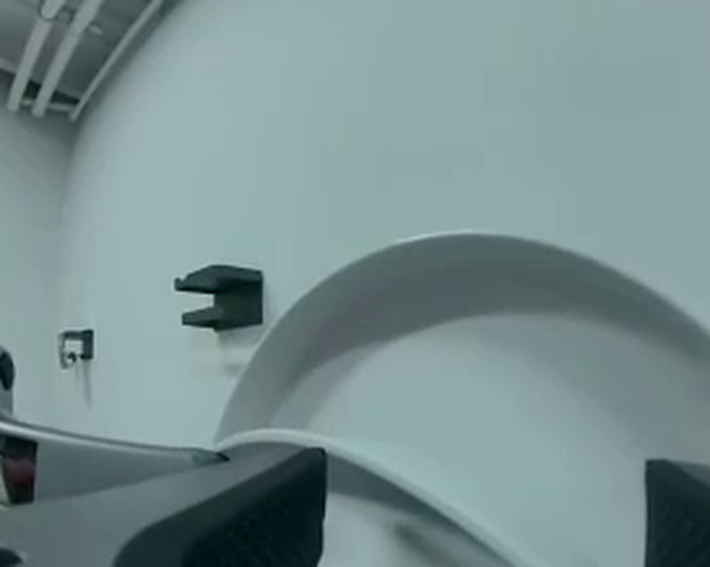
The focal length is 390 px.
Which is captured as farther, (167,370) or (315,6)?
(167,370)

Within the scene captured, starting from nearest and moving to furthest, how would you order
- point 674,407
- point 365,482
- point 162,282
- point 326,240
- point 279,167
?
point 674,407 → point 365,482 → point 326,240 → point 279,167 → point 162,282

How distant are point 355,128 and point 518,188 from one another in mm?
313

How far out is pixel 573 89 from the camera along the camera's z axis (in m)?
0.387

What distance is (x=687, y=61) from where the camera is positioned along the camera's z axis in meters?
0.294

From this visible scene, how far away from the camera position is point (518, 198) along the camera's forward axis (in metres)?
0.423

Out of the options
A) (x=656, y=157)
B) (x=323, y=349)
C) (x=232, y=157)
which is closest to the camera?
(x=323, y=349)

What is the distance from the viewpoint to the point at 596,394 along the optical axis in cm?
12.8

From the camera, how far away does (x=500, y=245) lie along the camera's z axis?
0.151 meters

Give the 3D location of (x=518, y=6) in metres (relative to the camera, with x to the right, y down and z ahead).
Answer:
(0.211, -0.404, 0.451)

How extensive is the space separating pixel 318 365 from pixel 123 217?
1.362 metres

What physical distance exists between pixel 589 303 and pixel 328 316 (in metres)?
0.149

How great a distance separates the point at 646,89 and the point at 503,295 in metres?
0.378

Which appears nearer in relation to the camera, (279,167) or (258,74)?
(279,167)

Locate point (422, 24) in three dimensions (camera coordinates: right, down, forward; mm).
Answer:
(89, -425, 564)

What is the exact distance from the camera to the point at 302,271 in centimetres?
65.7

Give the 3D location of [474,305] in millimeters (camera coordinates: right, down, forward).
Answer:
(56, 11, 178)

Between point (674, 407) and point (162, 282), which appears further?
point (162, 282)

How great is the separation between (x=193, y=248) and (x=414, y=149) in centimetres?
61.0

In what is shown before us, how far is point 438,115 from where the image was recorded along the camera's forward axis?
1.694 feet

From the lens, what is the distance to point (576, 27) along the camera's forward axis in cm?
39.1

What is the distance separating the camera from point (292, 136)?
732mm

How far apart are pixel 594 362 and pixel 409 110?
0.513m
